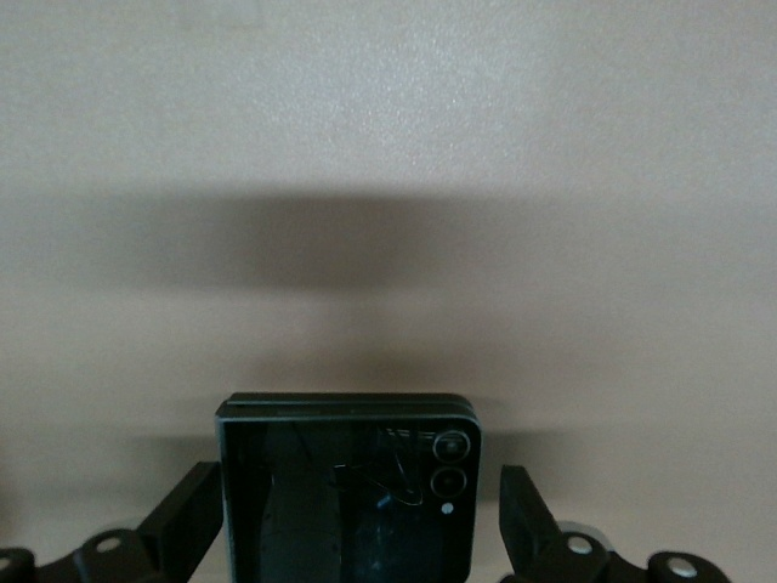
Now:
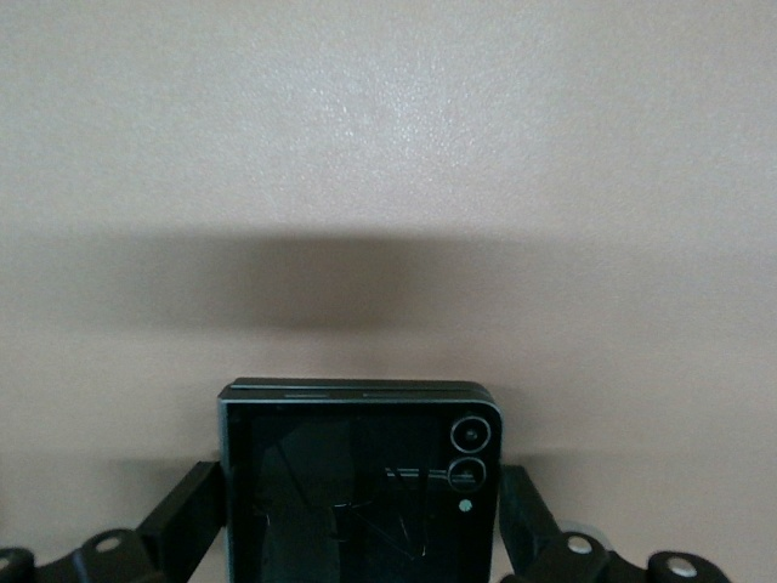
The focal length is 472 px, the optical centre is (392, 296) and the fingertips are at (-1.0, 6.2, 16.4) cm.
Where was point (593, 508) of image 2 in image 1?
[588, 489]
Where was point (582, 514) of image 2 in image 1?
[579, 493]
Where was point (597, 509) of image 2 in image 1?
[592, 490]
